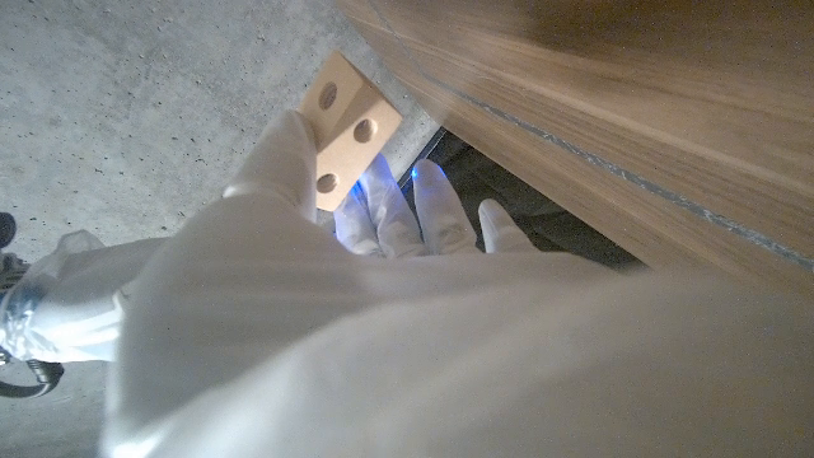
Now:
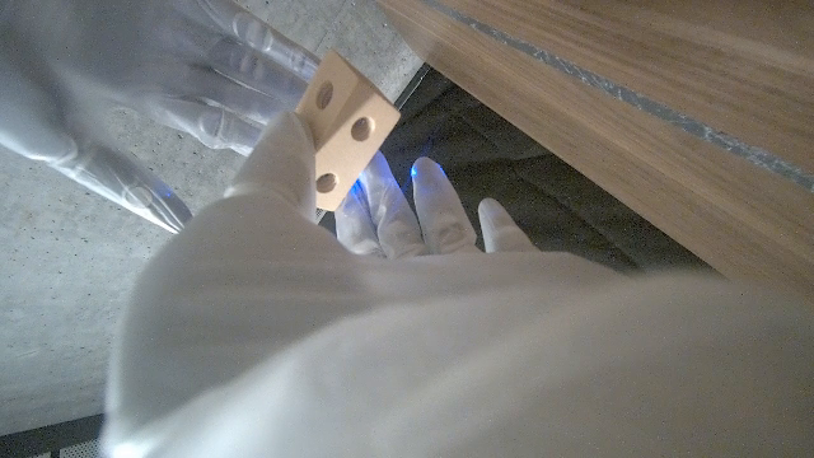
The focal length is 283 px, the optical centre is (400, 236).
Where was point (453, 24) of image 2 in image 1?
[468, 105]
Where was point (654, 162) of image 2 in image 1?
[664, 230]
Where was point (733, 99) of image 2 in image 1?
[723, 193]
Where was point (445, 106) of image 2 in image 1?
[461, 166]
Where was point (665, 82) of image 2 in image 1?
[662, 172]
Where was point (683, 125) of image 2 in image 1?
[685, 205]
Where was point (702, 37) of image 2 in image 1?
[686, 146]
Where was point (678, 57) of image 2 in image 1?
[669, 157]
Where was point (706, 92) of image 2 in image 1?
[699, 184]
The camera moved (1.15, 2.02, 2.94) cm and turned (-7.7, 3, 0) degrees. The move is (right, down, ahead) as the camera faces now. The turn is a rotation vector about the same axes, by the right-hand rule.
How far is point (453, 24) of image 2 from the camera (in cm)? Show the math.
Same point in image 1: (468, 105)
Lens distortion: small, but non-square pixels can throw off triangulation
Depth by eye ≈ 39.0 cm
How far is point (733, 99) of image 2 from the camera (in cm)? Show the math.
Same point in image 1: (723, 193)
Lens distortion: small, but non-square pixels can throw off triangulation
Depth by eye ≈ 16.2 cm
